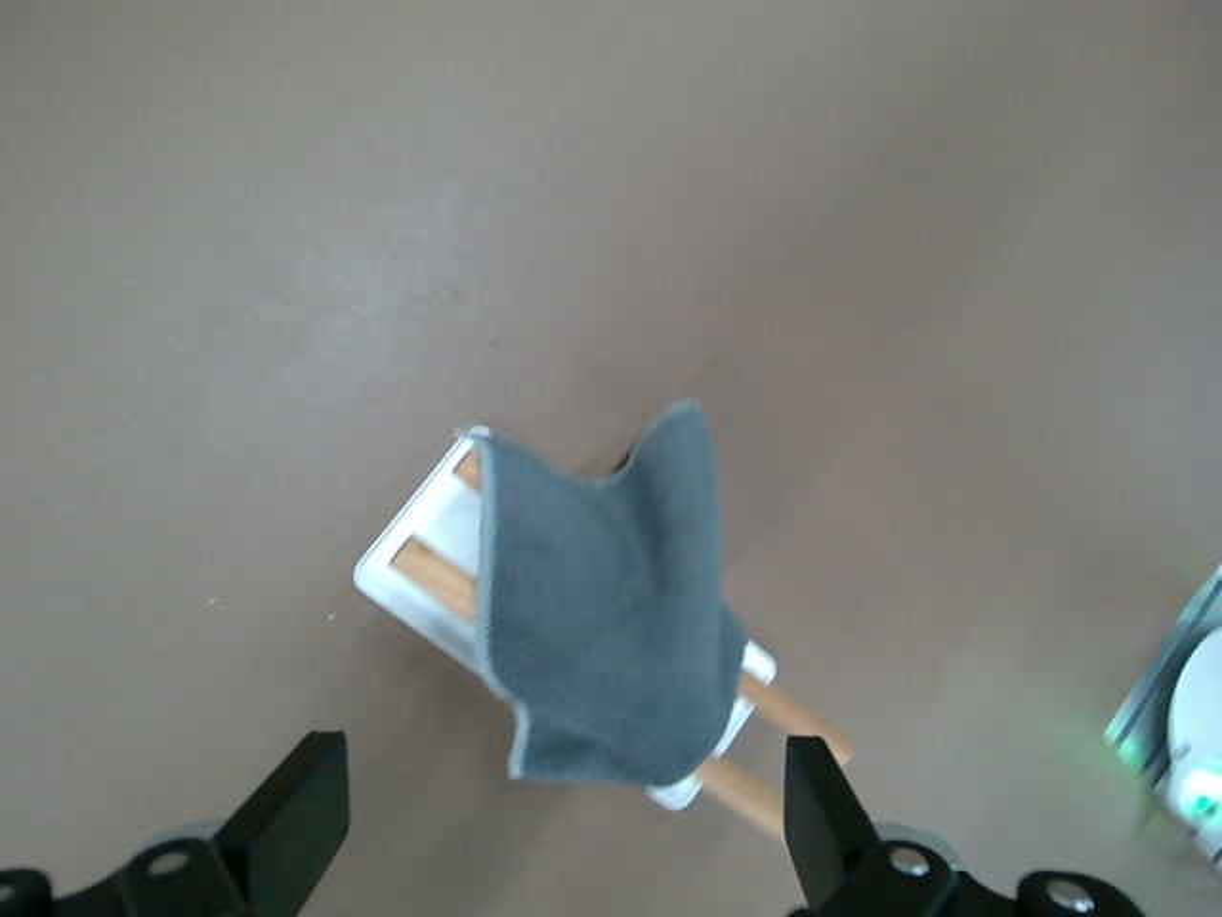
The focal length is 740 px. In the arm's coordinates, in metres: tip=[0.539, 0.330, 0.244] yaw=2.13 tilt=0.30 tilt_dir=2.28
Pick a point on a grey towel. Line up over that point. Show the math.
Grey towel: pixel (608, 639)
Spot straight below the gripper: (499, 626)
Gap right in the picture: about 0.044 m
Gap up in the picture: about -0.012 m
Picture right, in the arm's axes = (cos(yaw), sin(yaw)) = (cos(2.13), sin(2.13)) = (-0.531, 0.848)
Picture up, in the arm's axes = (-sin(yaw), cos(yaw)) = (-0.848, -0.531)
Move = gap right * picture right + gap up * picture up = 0.044 * (-0.531, 0.848) + (-0.012) * (-0.848, -0.531) = (-0.013, 0.044) m
New position = tip + move = (0.539, 0.330) + (-0.013, 0.044) = (0.526, 0.374) m
Length of the move = sqrt((-0.013)^2 + 0.044^2) = 0.046 m
Lined up before moving (within 0.02 m)? 0.046 >= 0.02, so no
